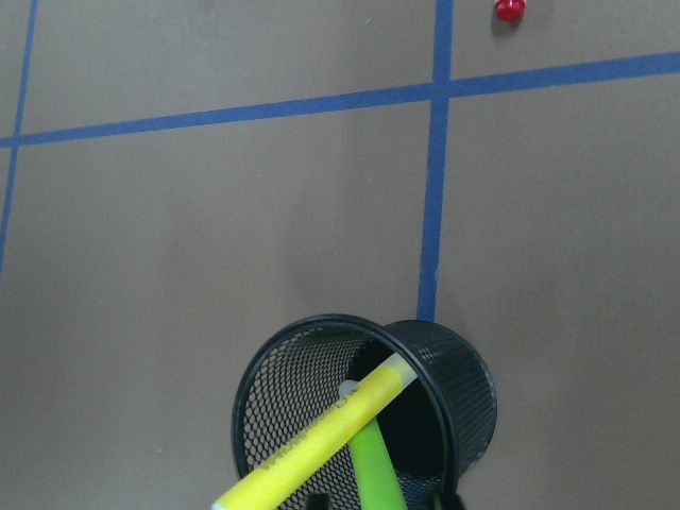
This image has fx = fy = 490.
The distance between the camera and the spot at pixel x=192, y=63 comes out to three hundred sixty-one millimetres.
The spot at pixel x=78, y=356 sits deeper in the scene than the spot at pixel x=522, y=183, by one hundred thirty-eight millimetres.
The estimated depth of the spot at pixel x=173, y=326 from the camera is three hundred forty-three millimetres.
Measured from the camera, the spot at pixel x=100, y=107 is four hundred four millimetres away.
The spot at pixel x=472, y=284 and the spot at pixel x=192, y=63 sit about two hundred fifty-nine millimetres from each other.
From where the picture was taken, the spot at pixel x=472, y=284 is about two hundred fifty-four millimetres away.
